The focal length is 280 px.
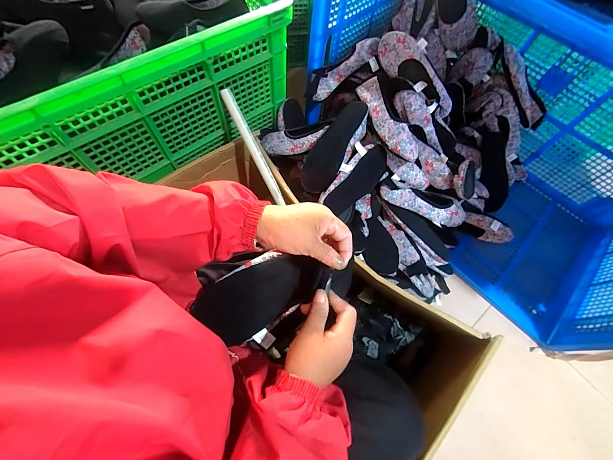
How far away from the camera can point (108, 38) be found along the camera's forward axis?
23.55 inches

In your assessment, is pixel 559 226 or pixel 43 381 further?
pixel 559 226

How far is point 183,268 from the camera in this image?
1.311 ft

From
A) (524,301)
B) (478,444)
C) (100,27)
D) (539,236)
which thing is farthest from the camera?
(539,236)

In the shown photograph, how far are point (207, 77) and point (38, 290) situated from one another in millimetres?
516

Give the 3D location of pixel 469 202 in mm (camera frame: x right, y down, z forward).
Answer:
(511, -86, 887)

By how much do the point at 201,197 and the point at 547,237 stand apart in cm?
116.8

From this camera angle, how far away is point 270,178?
27.15 inches

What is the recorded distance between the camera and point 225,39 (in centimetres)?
54.1

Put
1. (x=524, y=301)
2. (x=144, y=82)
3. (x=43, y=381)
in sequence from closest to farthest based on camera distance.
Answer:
1. (x=43, y=381)
2. (x=144, y=82)
3. (x=524, y=301)

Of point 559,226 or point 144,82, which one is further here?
point 559,226

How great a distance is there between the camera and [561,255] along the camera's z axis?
3.157ft

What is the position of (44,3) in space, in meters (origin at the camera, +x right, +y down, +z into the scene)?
(-0.531, -0.460, 0.573)

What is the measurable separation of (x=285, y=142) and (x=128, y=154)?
36.1 cm

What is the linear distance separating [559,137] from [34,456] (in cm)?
132.8

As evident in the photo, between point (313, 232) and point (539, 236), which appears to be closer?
point (313, 232)

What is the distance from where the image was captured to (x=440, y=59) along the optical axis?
3.059 ft

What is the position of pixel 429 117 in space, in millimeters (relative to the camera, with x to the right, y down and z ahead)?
(326, -298, 745)

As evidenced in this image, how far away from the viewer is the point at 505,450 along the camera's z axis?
75.8 centimetres

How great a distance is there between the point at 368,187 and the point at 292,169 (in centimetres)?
26.4

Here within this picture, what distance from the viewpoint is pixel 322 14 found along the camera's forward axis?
2.229 feet

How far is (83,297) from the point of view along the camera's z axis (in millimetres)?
245

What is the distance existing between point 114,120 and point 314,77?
1.668 ft
